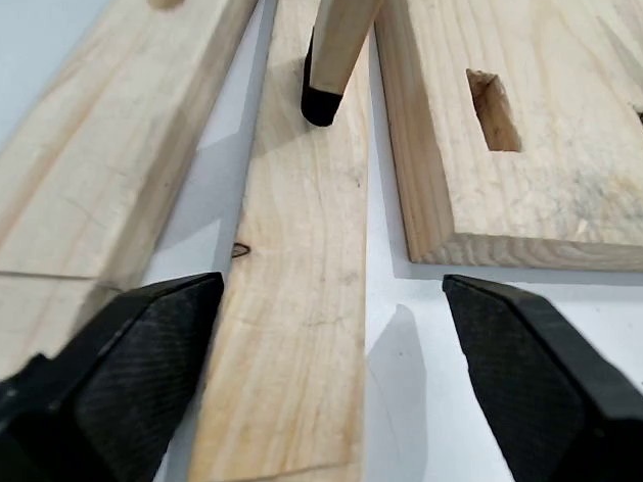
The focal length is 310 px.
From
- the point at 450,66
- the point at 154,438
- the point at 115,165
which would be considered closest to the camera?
the point at 154,438

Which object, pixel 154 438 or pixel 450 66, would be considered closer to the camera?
pixel 154 438

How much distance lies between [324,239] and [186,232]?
4.9cm

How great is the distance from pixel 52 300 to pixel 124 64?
84 mm

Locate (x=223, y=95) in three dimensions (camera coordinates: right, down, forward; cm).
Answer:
(-4.1, -6.0, 13.5)

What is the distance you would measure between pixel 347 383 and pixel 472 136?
93 mm

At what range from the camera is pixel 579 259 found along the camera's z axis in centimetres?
11.4

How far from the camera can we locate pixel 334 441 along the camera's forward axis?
6.7cm

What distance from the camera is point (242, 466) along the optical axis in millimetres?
63

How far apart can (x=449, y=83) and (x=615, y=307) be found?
0.364ft

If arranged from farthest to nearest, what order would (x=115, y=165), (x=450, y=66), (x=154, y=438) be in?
(x=450, y=66), (x=115, y=165), (x=154, y=438)

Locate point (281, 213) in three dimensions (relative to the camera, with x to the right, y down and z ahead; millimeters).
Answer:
(-12, -8, 91)

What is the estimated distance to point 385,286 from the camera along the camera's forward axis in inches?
4.24

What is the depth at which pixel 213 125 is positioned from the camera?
0.127 meters

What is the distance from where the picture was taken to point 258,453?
2.52 inches

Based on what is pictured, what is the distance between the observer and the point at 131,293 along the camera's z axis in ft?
0.226

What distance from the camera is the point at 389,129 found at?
0.142 m

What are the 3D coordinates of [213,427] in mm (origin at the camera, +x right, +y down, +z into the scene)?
(-24, 41, 65)

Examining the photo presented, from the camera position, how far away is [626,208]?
0.360ft

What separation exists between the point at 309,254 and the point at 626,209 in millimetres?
116

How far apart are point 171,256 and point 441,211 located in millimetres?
89

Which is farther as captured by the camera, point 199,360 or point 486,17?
point 486,17

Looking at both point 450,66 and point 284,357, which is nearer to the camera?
point 284,357
